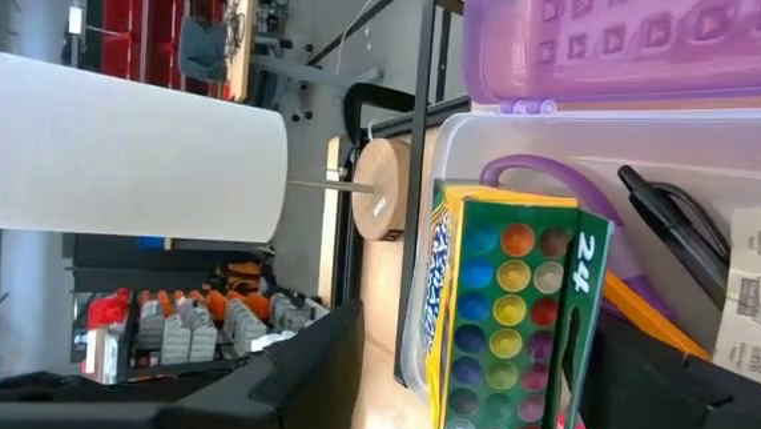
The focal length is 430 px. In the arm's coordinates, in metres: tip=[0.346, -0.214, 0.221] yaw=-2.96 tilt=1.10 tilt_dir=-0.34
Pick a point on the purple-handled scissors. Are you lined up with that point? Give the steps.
Purple-handled scissors: pixel (555, 180)
Going straight down, the gripper lands at: (609, 309)
Gap right in the picture: about -0.024 m
Gap up in the picture: about 0.048 m
Picture right, in the arm's axes = (cos(yaw), sin(yaw)) = (cos(-2.96), sin(-2.96)) = (-0.984, -0.181)
Picture up, in the arm's axes = (-sin(yaw), cos(yaw)) = (0.181, -0.984)
Move = gap right * picture right + gap up * picture up = -0.024 * (-0.984, -0.181) + 0.048 * (0.181, -0.984) = (0.032, -0.043) m
Target = tip + move = (0.346, -0.214) + (0.032, -0.043) = (0.378, -0.257) m
Length of the move = sqrt(0.032^2 + (-0.043)^2) = 0.054 m
Lined up (within 0.02 m)? 0.054 >= 0.02, so no
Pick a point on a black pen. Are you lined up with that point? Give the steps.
Black pen: pixel (675, 219)
Going straight down, the gripper lands at: (609, 309)
Gap right in the picture: about 0.018 m
Gap up in the picture: about 0.027 m
Picture right, in the arm's axes = (cos(yaw), sin(yaw)) = (cos(-2.96), sin(-2.96)) = (-0.984, -0.181)
Picture up, in the arm's axes = (-sin(yaw), cos(yaw)) = (0.181, -0.984)
Move = gap right * picture right + gap up * picture up = 0.018 * (-0.984, -0.181) + 0.027 * (0.181, -0.984) = (-0.013, -0.030) m
Target = tip + move = (0.346, -0.214) + (-0.013, -0.030) = (0.333, -0.244) m
Length of the move = sqrt((-0.013)^2 + (-0.030)^2) = 0.033 m
Lined up (within 0.02 m)? 0.033 >= 0.02, so no
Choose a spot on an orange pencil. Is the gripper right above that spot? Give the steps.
Orange pencil: pixel (655, 320)
Going straight down, the gripper lands at: (609, 309)
Gap right in the picture: about 0.015 m
Gap up in the picture: about -0.004 m
Picture right, in the arm's axes = (cos(yaw), sin(yaw)) = (cos(-2.96), sin(-2.96)) = (-0.984, -0.181)
Picture up, in the arm's axes = (-sin(yaw), cos(yaw)) = (0.181, -0.984)
Move = gap right * picture right + gap up * picture up = 0.015 * (-0.984, -0.181) + (-0.004) * (0.181, -0.984) = (-0.015, 0.001) m
Target = tip + move = (0.346, -0.214) + (-0.015, 0.001) = (0.331, -0.213) m
Length of the move = sqrt((-0.015)^2 + 0.001^2) = 0.015 m
Lined up (within 0.02 m)? 0.015 < 0.02, so yes
